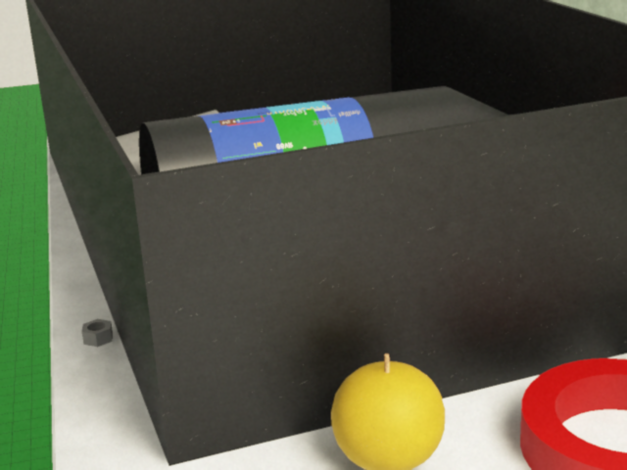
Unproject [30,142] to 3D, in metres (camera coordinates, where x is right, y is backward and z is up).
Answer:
(-1.164, -4.186, 0.381)

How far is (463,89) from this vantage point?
3.332 ft

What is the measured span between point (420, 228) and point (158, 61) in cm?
59.7

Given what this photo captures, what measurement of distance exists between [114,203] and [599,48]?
1.345ft

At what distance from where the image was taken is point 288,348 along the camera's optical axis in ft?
1.843

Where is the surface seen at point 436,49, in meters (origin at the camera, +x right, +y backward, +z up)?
(0.128, -1.058, 0.193)

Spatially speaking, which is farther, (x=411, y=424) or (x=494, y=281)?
(x=494, y=281)

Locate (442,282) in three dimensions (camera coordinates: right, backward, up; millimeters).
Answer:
(74, -581, -27)

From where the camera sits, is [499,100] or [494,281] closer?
[494,281]

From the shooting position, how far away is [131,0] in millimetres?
1053

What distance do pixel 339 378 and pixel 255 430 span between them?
0.056 meters

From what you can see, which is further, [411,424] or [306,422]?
[306,422]

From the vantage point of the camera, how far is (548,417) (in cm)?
54.7

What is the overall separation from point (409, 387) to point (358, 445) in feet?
0.131

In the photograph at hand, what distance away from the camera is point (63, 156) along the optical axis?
2.980 feet

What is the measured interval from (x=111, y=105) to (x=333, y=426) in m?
0.637

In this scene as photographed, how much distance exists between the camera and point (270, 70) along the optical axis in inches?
44.55

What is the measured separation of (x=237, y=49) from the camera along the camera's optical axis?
111.0 centimetres

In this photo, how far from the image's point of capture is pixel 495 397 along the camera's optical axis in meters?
0.611

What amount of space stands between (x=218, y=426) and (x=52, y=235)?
37.0 cm

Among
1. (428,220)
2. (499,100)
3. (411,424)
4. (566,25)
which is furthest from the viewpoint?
(499,100)

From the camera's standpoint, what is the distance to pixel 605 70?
0.783 m

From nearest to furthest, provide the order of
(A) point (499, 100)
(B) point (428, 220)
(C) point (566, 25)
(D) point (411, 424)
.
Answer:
(D) point (411, 424) < (B) point (428, 220) < (C) point (566, 25) < (A) point (499, 100)
